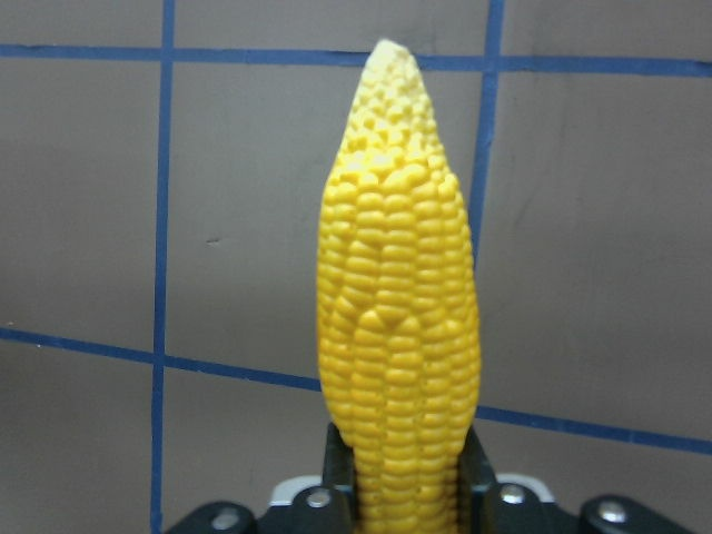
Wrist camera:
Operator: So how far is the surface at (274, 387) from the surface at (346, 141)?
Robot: 12.0in
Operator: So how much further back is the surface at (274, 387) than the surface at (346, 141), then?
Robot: 10.6in
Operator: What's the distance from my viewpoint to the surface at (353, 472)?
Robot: 5.2in
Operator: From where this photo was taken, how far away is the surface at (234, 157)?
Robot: 15.1in
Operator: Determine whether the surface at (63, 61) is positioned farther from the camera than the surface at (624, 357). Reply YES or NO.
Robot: YES
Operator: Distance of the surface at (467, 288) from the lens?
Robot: 5.1in
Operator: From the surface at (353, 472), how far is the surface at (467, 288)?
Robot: 2.2in
